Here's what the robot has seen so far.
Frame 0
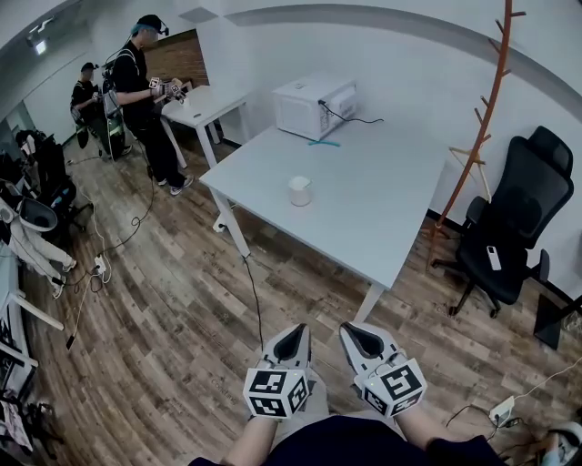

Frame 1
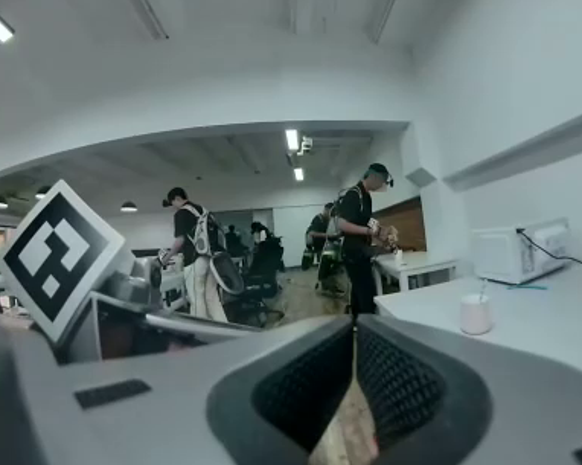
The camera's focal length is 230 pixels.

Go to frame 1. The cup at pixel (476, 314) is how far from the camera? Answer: 0.46 m
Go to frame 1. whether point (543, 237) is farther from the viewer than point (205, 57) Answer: no
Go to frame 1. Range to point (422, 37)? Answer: 1.59 m
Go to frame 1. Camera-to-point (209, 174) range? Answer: 6.21 m
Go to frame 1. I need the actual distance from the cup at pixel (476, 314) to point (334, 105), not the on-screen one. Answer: 2.05 m
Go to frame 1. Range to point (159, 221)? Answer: 6.23 m
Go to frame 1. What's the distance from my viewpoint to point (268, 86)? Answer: 1.99 m
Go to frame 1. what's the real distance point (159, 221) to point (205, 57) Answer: 5.18 m
